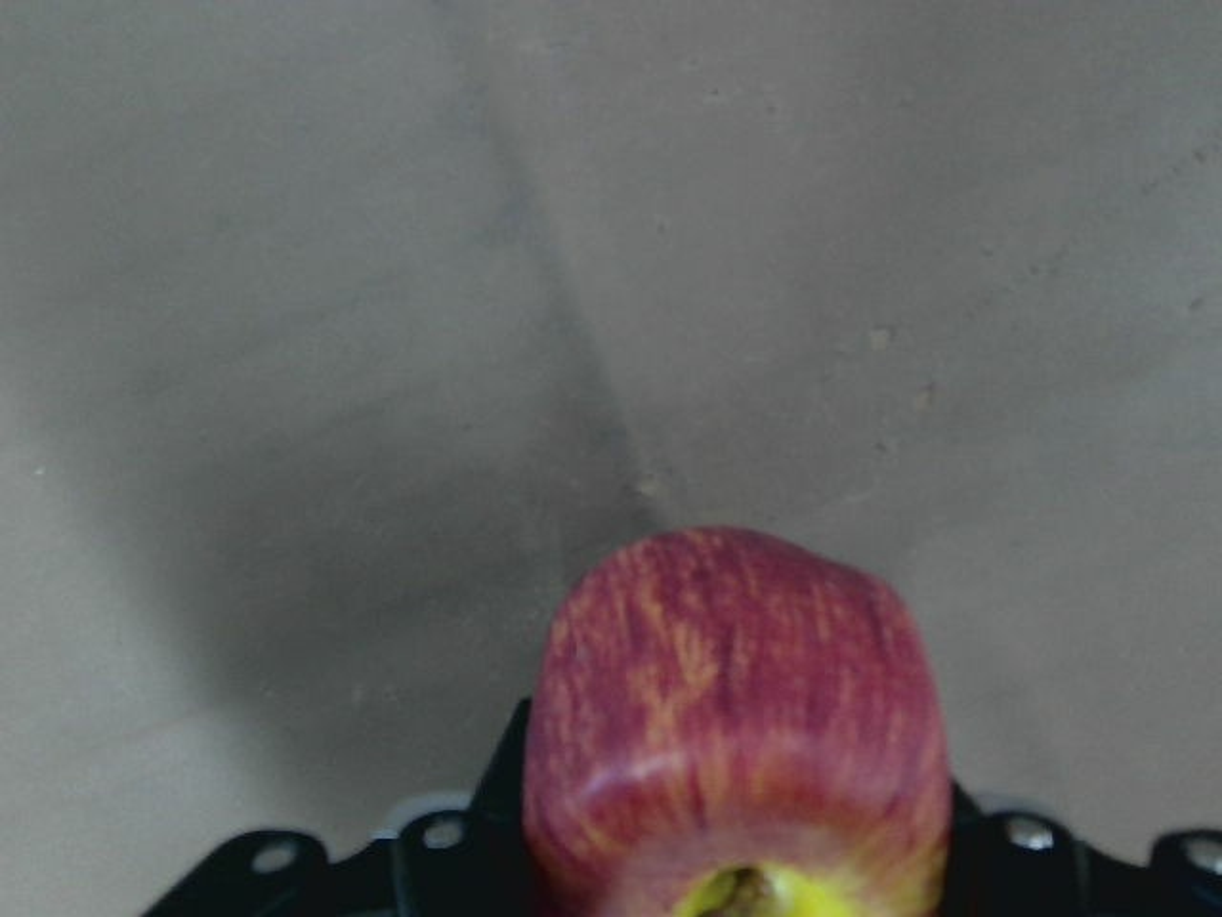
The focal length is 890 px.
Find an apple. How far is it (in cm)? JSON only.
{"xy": [736, 736], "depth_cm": 10.5}
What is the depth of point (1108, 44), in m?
0.149
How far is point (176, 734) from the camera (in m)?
0.186
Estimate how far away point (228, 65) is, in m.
0.150
